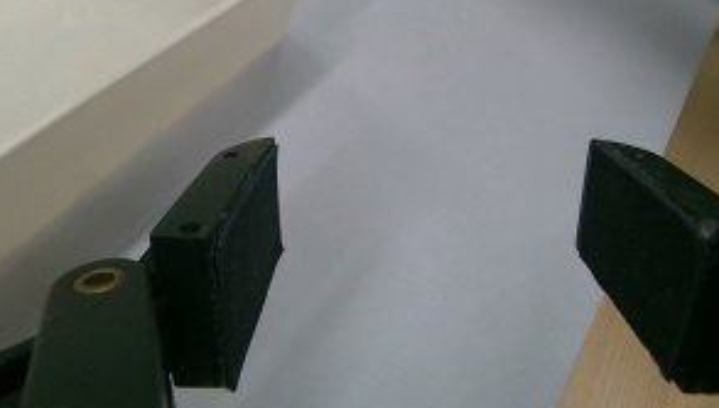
**Find a white rectangular container and give the pixel. (Use "NOT_FOUND" if it's out of view.)**
(104, 158)

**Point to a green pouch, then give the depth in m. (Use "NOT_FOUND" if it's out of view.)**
NOT_FOUND

**If I'm looking through this camera, how far away is point (89, 215)? Use a full sentence.**
The camera depth at point (89, 215) is 0.162 meters.

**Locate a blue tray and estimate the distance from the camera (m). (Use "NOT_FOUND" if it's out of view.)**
NOT_FOUND

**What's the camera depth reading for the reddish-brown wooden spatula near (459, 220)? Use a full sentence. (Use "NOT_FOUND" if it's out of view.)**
NOT_FOUND

